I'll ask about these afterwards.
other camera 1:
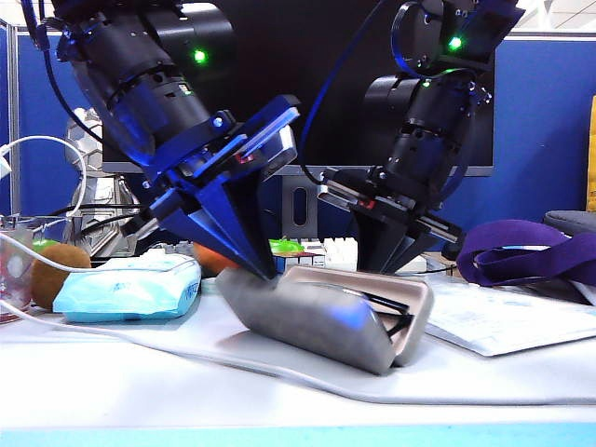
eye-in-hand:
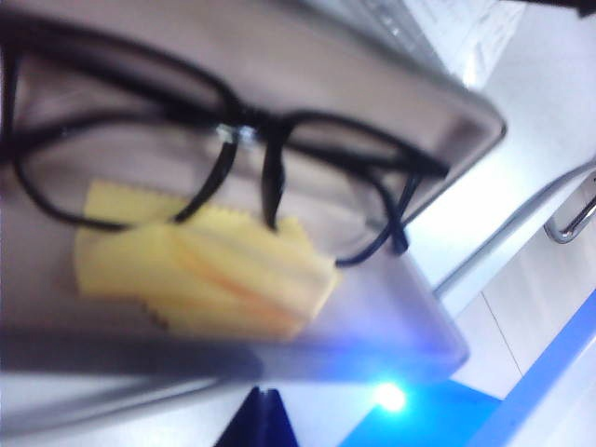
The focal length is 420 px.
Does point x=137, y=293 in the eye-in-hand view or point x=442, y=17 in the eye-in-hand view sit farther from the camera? point x=442, y=17 in the eye-in-hand view
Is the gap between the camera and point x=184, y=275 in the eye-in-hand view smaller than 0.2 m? Yes.
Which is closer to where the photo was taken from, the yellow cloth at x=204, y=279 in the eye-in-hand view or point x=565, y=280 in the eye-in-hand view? yellow cloth at x=204, y=279 in the eye-in-hand view
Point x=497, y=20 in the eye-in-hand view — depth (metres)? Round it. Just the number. 0.20
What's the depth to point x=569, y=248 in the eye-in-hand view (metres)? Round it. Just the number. 1.41
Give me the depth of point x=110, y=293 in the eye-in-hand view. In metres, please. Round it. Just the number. 0.13
